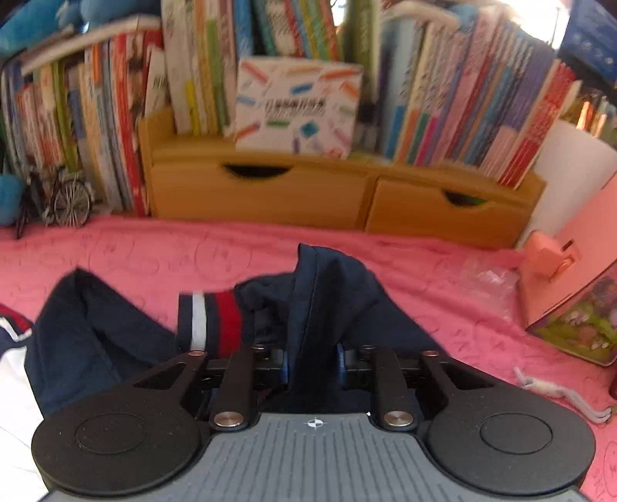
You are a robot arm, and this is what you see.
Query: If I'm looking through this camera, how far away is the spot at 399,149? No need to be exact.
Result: about 265 millimetres
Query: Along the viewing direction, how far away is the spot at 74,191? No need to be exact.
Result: about 258 millimetres
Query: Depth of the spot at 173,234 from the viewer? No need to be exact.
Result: about 272 millimetres
